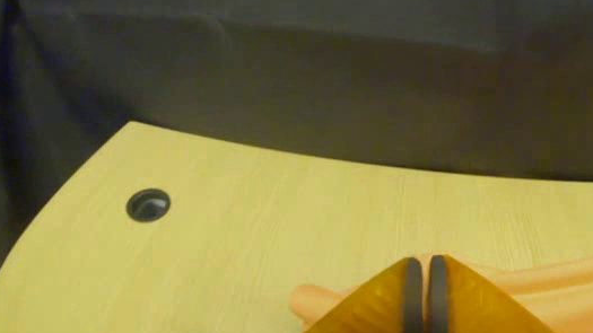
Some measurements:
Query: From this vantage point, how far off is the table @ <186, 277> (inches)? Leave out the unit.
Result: 13.3
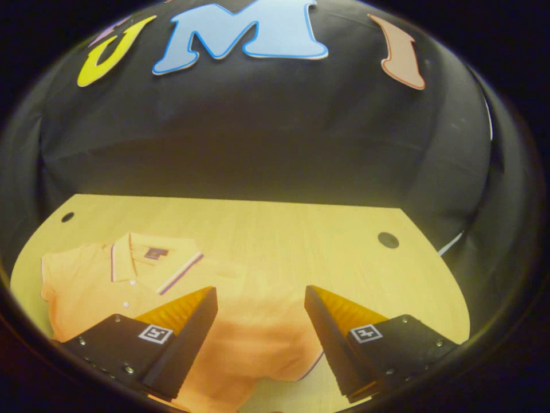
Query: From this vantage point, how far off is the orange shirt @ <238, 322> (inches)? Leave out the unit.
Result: 7.0
